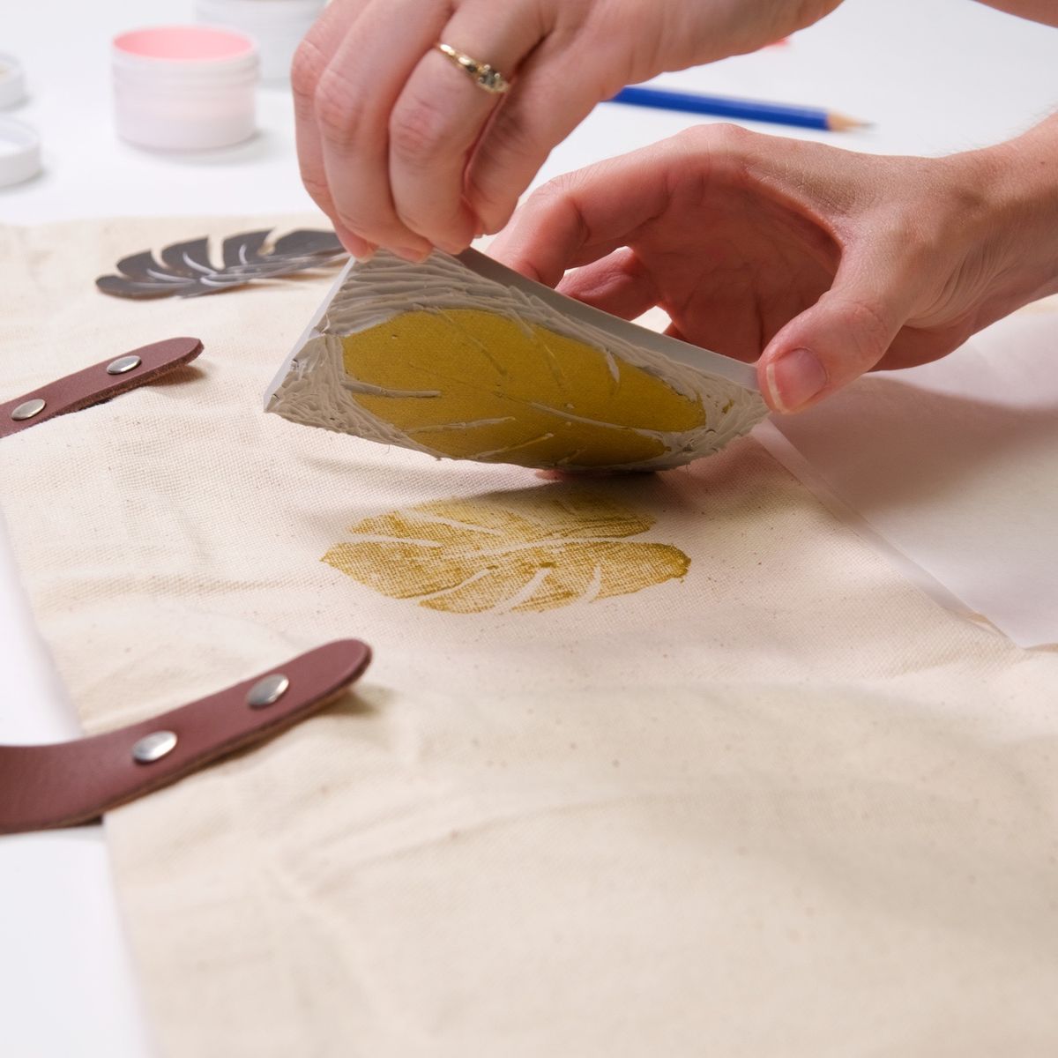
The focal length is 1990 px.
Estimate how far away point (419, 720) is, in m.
0.409
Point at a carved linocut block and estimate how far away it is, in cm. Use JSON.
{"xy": [507, 372], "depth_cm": 47.4}
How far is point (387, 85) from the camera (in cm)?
41.2
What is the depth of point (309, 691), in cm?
40.5
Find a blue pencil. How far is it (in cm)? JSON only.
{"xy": [736, 108], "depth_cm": 79.1}
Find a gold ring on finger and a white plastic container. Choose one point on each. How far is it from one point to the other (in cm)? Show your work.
Gold ring on finger: pixel (476, 70), depth ≈ 40.8 cm
White plastic container: pixel (184, 86), depth ≈ 72.5 cm
Offset in the image plane ≈ 13.2 cm
Depth offset = 72.5 - 40.8 = 31.7 cm
Total distance = sqrt(offset in the image plane^2 + depth offset^2) = sqrt(13.2^2 + 31.7^2) = 34.3 cm
